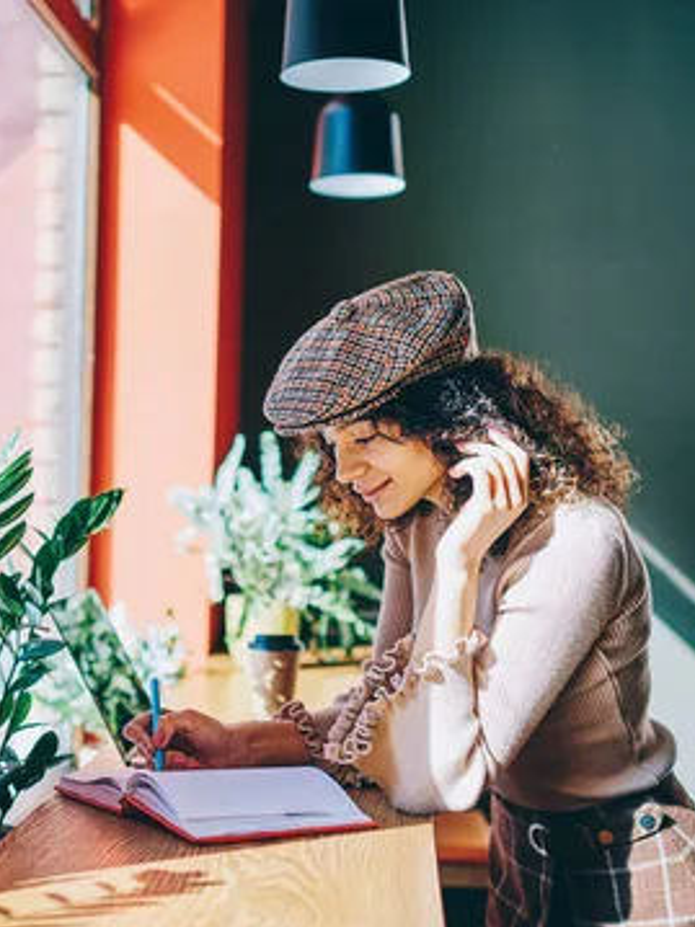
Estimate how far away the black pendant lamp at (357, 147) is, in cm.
366.6
